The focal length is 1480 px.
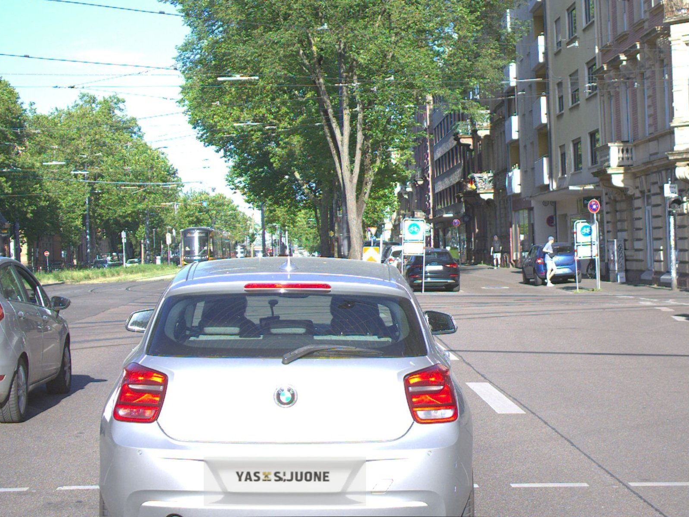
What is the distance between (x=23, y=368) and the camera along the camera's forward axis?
1220cm

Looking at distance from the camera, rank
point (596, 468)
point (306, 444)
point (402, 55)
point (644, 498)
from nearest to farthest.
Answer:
point (306, 444) → point (644, 498) → point (596, 468) → point (402, 55)

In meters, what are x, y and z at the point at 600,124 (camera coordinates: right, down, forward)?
(10.17, -5.28, 58.47)

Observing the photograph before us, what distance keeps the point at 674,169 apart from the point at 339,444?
40.8 meters

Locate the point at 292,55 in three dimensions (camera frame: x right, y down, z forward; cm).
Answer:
(-196, -751, 5497)

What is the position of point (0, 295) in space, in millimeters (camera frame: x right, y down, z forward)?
(-2836, 306, 12184)

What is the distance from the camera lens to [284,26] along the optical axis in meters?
60.7

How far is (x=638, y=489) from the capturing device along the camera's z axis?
903 cm

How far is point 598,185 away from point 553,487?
47.0 metres

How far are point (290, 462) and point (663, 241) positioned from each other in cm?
4445

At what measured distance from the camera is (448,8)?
178ft

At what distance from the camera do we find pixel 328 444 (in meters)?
6.59

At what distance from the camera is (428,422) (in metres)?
6.30

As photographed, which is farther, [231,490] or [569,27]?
[569,27]

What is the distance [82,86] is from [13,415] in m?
23.5

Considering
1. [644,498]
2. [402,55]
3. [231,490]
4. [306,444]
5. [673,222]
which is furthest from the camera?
[402,55]

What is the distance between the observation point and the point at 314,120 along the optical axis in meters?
75.5

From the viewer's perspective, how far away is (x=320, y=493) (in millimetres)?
6106

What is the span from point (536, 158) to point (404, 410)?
70429mm

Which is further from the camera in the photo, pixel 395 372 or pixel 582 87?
pixel 582 87

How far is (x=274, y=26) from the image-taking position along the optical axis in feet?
199

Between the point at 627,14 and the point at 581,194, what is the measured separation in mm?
11345

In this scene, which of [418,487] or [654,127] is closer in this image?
[418,487]
